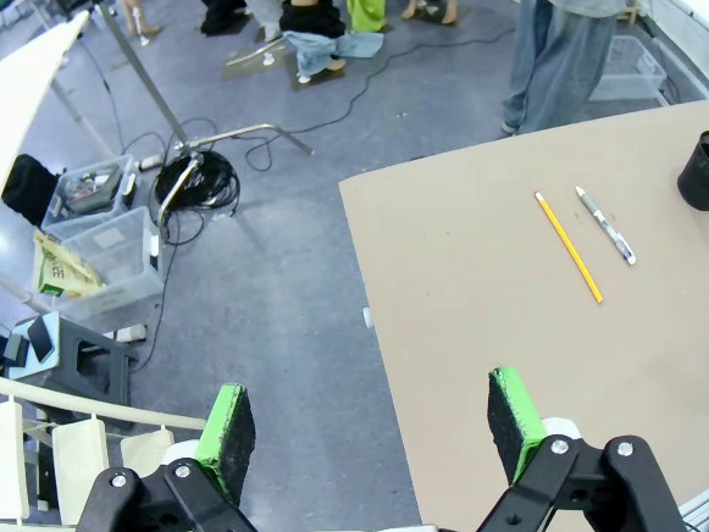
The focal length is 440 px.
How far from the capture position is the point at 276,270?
1686mm

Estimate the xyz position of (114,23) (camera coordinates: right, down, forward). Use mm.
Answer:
(-863, -873, 1258)

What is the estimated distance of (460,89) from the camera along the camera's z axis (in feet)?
6.536

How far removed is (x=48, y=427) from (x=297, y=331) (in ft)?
3.188

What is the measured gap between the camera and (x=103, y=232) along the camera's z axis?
1.767 meters

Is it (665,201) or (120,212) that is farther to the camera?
(120,212)

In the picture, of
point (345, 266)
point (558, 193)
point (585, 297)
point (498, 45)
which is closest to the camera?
point (585, 297)

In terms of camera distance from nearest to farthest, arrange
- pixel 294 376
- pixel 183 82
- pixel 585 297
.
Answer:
pixel 585 297 → pixel 294 376 → pixel 183 82

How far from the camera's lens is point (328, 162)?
1.899 m

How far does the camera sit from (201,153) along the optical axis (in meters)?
2.016

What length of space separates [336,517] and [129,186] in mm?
1715

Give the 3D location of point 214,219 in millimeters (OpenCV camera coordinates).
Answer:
(-615, -206, 1868)

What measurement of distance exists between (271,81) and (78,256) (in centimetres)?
137.0

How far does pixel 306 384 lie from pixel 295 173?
3.050ft

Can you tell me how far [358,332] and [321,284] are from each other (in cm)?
23.5

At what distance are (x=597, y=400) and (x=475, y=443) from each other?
0.157 metres

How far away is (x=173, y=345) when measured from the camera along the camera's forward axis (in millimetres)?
1605

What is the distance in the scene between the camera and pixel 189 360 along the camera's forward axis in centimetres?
156.4

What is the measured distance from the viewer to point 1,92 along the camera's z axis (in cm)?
127.7

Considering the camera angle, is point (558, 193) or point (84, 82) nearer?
point (558, 193)

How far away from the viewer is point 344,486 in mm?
1271

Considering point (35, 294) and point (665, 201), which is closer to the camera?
point (665, 201)

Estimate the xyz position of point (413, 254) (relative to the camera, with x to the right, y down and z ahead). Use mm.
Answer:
(79, -16, 594)
